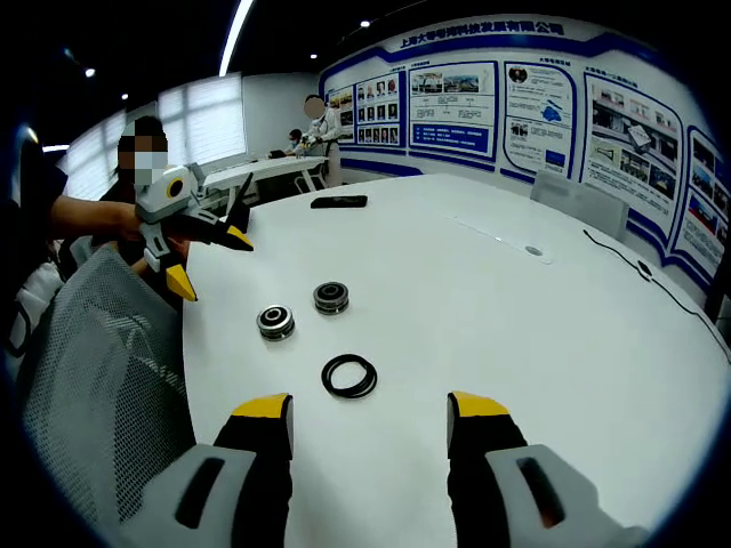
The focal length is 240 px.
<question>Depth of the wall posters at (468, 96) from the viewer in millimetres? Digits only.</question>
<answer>1688</answer>
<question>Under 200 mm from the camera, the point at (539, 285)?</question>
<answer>no</answer>
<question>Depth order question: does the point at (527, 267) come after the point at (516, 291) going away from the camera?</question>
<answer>yes</answer>
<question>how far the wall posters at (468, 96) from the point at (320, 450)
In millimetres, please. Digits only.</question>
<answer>2671</answer>
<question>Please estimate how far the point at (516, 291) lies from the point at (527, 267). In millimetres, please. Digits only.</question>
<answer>97</answer>
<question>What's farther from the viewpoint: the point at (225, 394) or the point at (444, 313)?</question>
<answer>point at (444, 313)</answer>
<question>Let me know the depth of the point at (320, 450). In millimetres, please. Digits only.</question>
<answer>148</answer>
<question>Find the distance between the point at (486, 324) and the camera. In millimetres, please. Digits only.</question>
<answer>259</answer>
